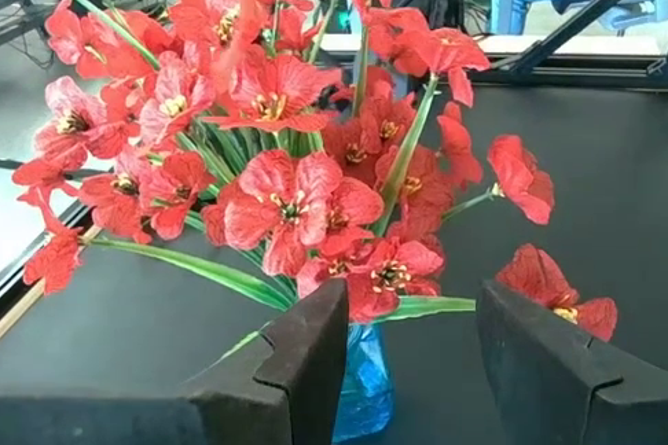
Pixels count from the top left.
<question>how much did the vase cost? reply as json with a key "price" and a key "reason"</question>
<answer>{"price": null, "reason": "can't tell the price from a photo"}</answer>
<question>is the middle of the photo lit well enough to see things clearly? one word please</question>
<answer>yes</answer>
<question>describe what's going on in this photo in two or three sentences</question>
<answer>a bunch of red flowers with long green leaves stands in a shiny blue vase on a dark surface. two black gripper fingers reach in from the bottom of the view, on either side of the vase. some blue and dark objects can be seen in the background at the top.</answer>
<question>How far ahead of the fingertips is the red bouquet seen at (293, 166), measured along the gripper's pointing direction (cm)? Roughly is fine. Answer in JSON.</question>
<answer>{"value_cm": 2}</answer>
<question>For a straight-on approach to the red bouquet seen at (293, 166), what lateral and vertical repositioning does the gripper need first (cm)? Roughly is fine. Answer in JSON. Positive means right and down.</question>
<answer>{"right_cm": -3, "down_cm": -3}</answer>
